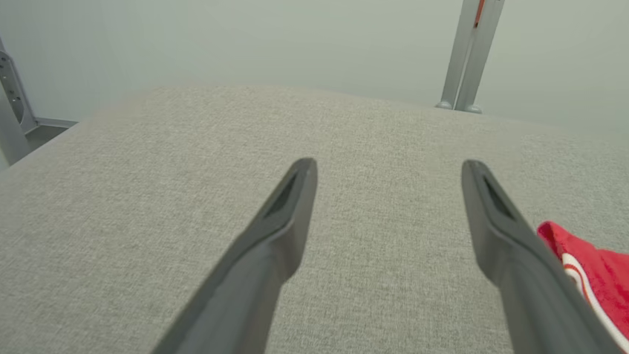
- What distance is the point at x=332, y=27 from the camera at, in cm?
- 73.0 cm
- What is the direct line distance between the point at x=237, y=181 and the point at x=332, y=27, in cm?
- 52.6 cm
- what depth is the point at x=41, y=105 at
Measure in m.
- 0.955 m
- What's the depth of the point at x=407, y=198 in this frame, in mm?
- 296 mm
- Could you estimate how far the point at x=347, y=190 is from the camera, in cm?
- 30.4 cm
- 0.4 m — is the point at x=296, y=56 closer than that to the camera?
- nope
